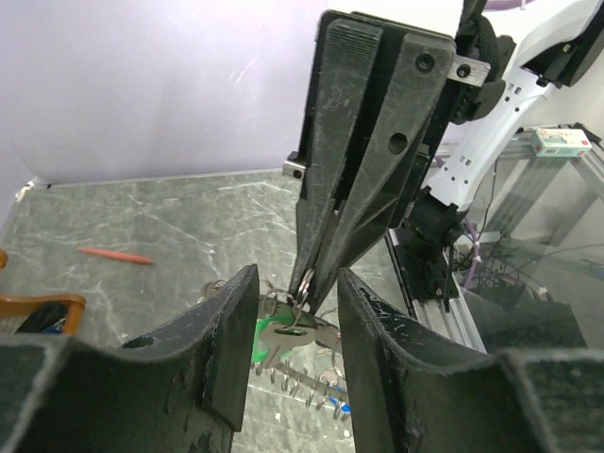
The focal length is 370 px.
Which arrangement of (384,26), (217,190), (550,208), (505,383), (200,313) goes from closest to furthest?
(505,383), (200,313), (384,26), (217,190), (550,208)

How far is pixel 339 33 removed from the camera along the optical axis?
0.152 metres

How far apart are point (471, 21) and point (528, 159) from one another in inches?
31.60

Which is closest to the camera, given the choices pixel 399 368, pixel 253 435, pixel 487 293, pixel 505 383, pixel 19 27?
pixel 505 383

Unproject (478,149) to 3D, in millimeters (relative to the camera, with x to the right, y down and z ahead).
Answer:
(240, -107, 497)

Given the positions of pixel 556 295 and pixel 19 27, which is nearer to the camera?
pixel 19 27

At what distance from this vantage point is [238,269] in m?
0.648

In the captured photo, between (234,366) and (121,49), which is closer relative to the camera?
(234,366)

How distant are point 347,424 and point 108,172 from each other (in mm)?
698

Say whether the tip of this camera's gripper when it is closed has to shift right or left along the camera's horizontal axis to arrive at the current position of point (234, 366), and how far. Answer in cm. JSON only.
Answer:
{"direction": "left", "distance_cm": 1.9}

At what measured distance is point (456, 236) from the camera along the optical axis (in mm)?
563

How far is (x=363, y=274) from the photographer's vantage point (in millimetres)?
644

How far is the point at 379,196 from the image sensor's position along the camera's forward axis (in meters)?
0.182

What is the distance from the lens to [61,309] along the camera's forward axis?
554 mm

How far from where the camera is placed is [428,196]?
1.811 feet

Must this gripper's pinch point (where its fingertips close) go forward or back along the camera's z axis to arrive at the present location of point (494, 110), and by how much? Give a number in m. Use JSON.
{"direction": "forward", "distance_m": 0.327}

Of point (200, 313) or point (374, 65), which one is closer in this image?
point (200, 313)

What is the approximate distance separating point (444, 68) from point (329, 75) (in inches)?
1.82

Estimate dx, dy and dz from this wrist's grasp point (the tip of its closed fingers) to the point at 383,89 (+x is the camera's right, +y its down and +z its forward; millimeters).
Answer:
(35, -81, 13)

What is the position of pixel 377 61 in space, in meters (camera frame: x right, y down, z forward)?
(0.033, -0.073, 0.160)

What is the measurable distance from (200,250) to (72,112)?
1.178 feet

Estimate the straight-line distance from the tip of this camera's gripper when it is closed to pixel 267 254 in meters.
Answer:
0.522

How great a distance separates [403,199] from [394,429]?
0.148m

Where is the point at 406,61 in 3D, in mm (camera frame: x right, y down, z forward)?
(43, -68, 149)

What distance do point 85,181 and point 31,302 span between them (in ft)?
1.143

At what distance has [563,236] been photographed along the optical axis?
3.193 ft

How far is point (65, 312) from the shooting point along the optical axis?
1.834 feet
